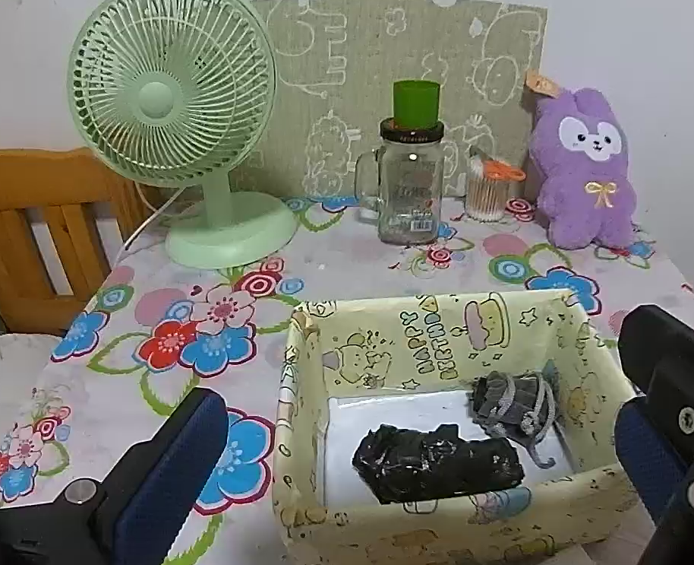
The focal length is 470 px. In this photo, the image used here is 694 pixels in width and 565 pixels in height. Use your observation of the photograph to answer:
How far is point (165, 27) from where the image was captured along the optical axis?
0.341m

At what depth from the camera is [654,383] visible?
7.5cm

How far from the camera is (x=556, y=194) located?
0.522 meters

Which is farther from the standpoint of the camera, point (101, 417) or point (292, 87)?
point (292, 87)

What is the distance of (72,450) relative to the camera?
1.048 feet

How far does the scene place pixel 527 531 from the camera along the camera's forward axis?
205mm

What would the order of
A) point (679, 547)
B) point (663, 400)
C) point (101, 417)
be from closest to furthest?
1. point (679, 547)
2. point (663, 400)
3. point (101, 417)

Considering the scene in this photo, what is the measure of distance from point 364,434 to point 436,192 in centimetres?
30.1

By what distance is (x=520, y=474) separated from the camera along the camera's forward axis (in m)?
0.262

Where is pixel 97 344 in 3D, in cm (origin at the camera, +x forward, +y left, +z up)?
(42.4, 25.5, -6.4)

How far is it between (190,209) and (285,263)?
18.1 cm

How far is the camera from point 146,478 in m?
0.080

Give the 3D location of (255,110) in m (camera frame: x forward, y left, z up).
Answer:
(0.420, 0.091, 0.161)

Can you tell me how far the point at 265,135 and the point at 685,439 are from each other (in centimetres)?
63.9

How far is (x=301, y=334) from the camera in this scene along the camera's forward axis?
29.0 centimetres

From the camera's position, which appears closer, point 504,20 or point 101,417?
point 101,417

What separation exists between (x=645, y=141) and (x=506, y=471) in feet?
1.912

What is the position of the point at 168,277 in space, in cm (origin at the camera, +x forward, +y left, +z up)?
(51.8, 20.9, 0.4)

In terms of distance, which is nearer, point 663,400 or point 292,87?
point 663,400

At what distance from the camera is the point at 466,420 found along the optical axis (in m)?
0.324

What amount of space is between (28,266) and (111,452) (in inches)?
24.54

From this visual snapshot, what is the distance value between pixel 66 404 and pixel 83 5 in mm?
539

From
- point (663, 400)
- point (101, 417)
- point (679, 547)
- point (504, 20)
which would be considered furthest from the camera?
point (504, 20)
